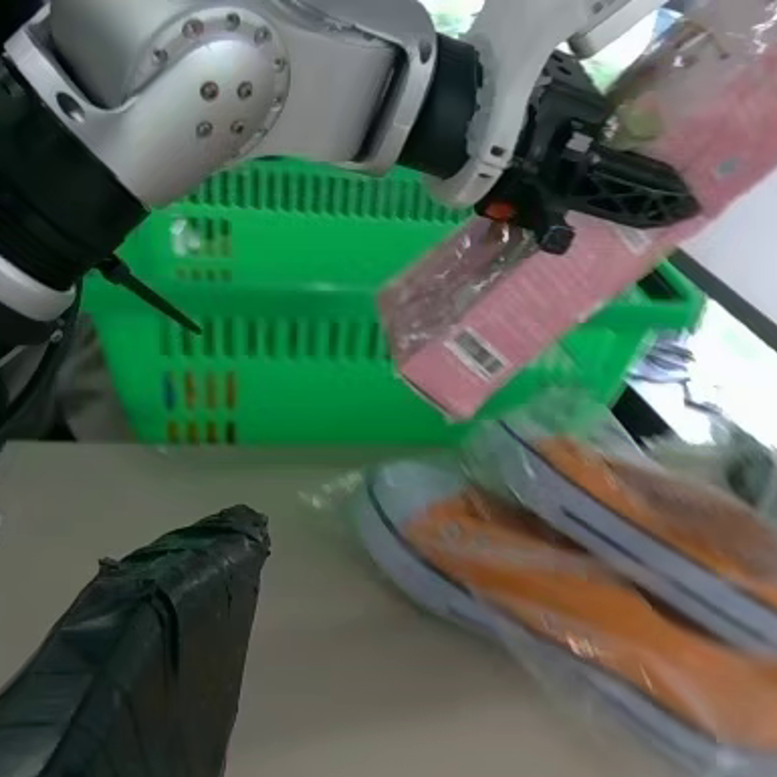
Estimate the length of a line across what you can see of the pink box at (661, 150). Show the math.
True size ≈ 6.4 cm
Opposite edges: (614, 92), (716, 217)
Apparent size = √((716 - 614)² + (217 - 92)²) = 161 px
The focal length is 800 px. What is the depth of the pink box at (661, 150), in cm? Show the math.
Distance from the camera = focal length × true size / apparent size = 800 × 6.4 / 161 = 31.8 cm
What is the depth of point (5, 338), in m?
0.245
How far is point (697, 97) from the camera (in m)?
0.290
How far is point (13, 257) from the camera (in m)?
0.235
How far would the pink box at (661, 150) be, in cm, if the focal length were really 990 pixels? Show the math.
Distance from the camera = focal length × true size / apparent size = 990 × 6.4 / 161 = 39.4 cm
